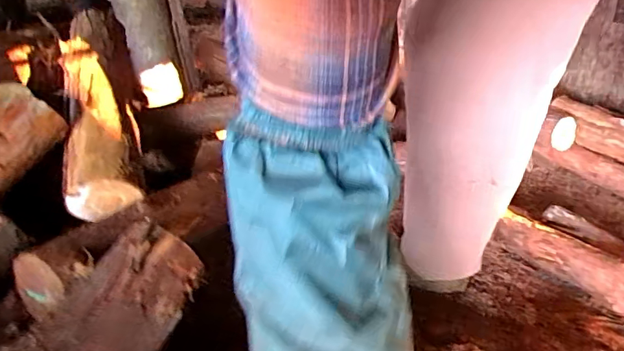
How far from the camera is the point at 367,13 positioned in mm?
210

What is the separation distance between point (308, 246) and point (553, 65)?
42.5 cm

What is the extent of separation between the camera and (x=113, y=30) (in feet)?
3.399

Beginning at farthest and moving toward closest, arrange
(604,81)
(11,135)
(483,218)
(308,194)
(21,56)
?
(21,56) → (604,81) → (11,135) → (483,218) → (308,194)

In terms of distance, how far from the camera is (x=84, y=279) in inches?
22.96

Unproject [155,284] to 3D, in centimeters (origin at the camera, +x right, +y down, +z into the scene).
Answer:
(-18.8, 13.2, 56.7)

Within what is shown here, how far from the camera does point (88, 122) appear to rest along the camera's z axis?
0.828 meters

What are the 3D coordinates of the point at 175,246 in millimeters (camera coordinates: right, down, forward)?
(-173, 90, 595)

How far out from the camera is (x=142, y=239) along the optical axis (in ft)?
1.891

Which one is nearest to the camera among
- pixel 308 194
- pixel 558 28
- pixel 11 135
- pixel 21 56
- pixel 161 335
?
pixel 308 194

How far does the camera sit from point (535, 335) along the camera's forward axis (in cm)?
65.5

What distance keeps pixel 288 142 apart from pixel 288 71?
4.0cm

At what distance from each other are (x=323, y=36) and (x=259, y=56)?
0.122 ft

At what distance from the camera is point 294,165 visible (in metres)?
0.240

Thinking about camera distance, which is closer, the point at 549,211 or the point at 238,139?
the point at 238,139

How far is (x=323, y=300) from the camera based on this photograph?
0.835 feet

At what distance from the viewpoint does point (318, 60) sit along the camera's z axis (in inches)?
8.53

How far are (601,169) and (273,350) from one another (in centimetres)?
93.9

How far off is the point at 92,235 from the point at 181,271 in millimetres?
167

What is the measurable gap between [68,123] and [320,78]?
770mm

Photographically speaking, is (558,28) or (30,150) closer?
(558,28)

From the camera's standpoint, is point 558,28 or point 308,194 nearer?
point 308,194

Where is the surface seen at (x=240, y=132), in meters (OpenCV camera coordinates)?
(-0.040, -0.024, 0.257)
